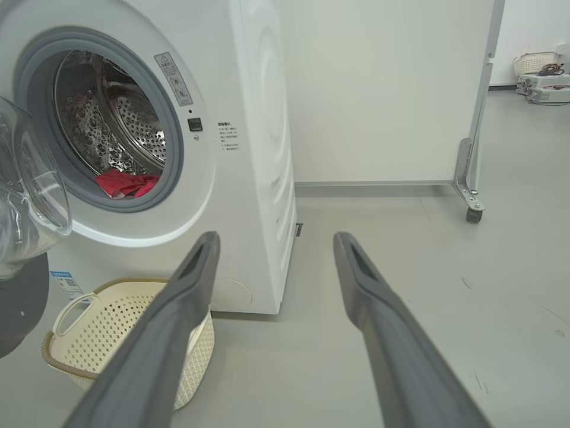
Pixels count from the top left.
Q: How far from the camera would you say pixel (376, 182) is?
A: 119.6 cm.
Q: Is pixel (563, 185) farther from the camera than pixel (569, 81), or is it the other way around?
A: Pixel (569, 81).
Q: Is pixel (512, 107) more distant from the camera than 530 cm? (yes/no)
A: No.
